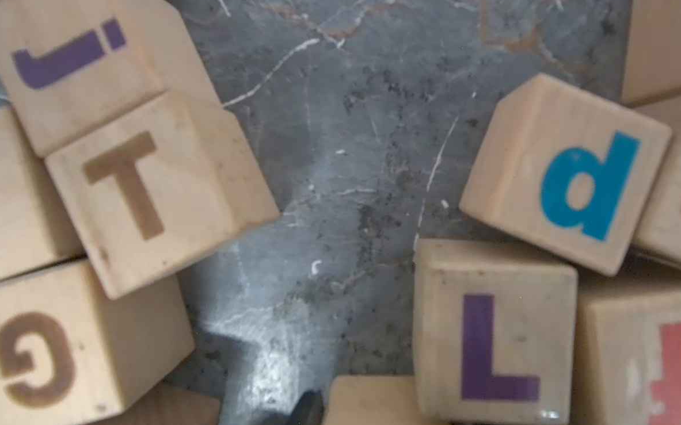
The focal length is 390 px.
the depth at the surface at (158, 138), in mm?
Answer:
80 mm
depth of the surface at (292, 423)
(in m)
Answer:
0.086 m
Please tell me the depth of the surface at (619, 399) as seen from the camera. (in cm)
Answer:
7.1 cm
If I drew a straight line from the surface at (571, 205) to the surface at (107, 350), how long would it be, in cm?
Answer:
9.6 cm
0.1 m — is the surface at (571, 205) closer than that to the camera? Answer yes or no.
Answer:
yes
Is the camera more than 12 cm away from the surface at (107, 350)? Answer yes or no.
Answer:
no
